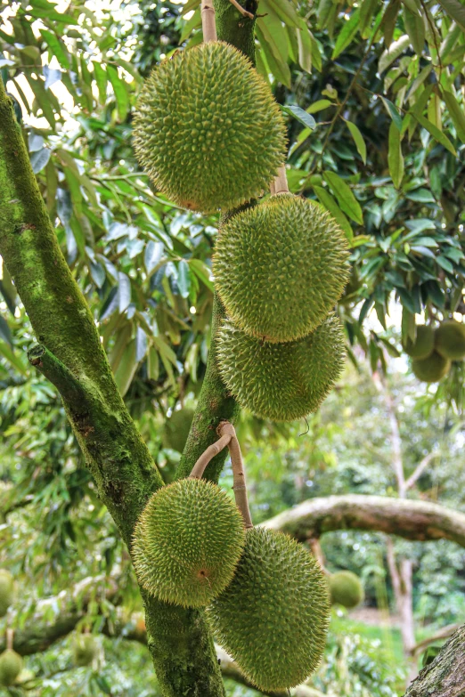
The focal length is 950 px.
Q1. More than 2000 mm between the camera and the fruit stem @ (237, 473)? Write 1 for yes and 0 for no.
A1. 0

Q2. The green leaf @ (274, 47) and the fruit stem @ (237, 473): distance? No need to be exact.
A2. 588 mm.

Q3. How far away from the viewer does the green leaf @ (274, 47) sit? No need to be exact.
A3. 1295 mm.

Q4. What's the distance from my viewpoint to point (222, 508)? No need to be exact.
A4. 1033 mm.

Q5. Guess how far point (158, 111) is from the lens. No need to be exact.
A5. 1062 mm.

Q6. Estimate the distance that separates point (229, 104) and point (158, 111). No need to be exact.
A6. 84 mm.

